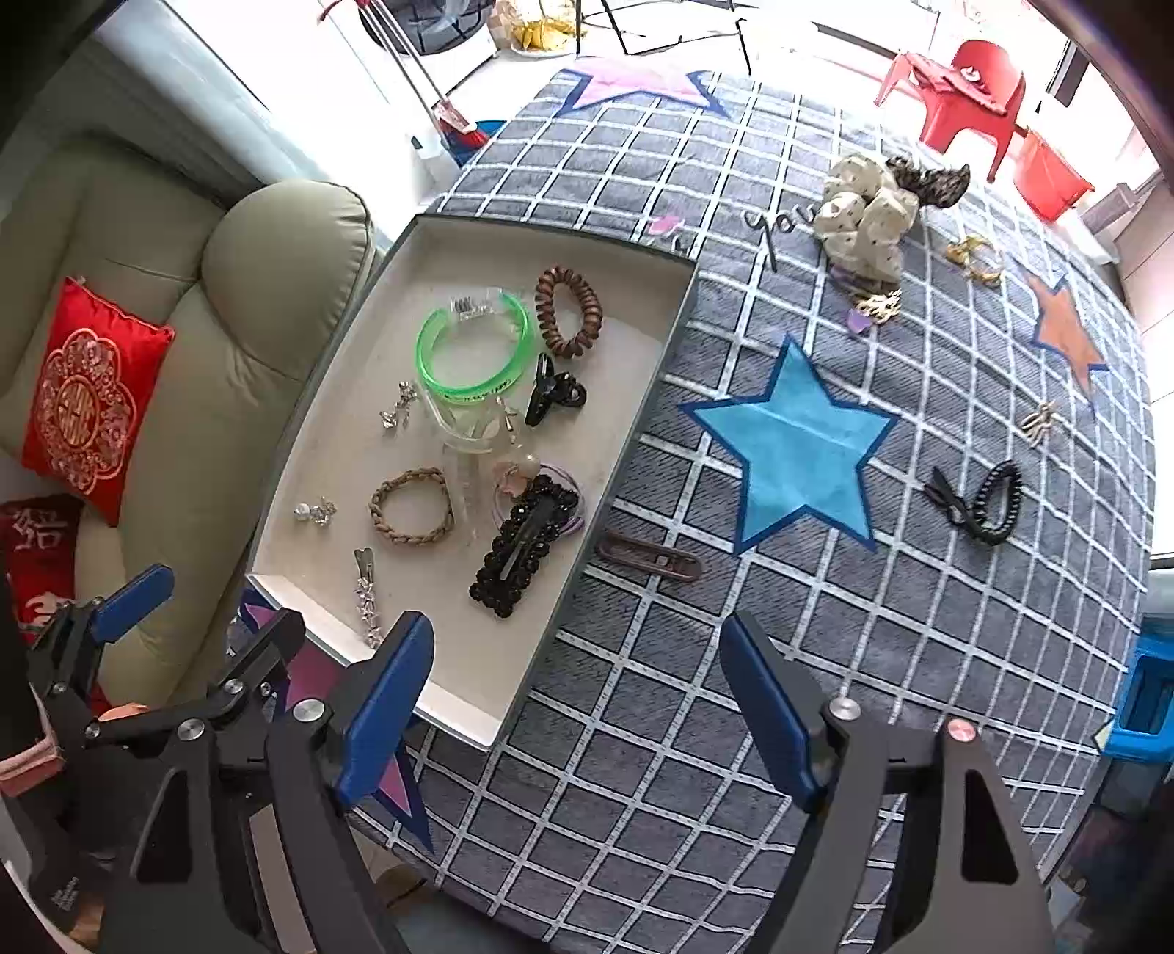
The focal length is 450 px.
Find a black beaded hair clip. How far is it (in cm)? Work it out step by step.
Position in the image: (540, 514)
Edges: (484, 604), (558, 484)
Size in the image = √((558 - 484)² + (604 - 484)²) = 141 px
True size ≈ 7.9 cm
Distance = focal length · true size / size in the image = 450 · 7.9 / 141 = 25.2 cm
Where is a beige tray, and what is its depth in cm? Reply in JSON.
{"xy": [446, 256], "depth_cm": 29.4}
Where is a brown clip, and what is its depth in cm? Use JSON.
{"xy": [674, 564], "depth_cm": 23.7}
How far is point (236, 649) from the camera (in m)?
0.290
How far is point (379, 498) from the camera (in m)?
0.271
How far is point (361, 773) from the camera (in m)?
0.068
